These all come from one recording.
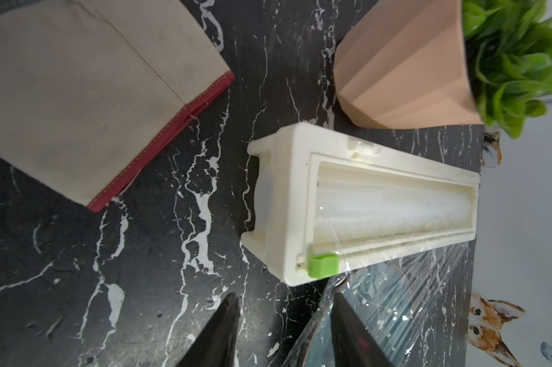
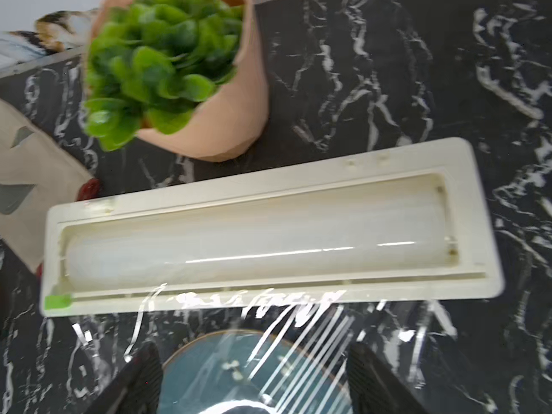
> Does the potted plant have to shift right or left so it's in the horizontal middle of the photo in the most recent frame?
Right
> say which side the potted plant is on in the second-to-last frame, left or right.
Right
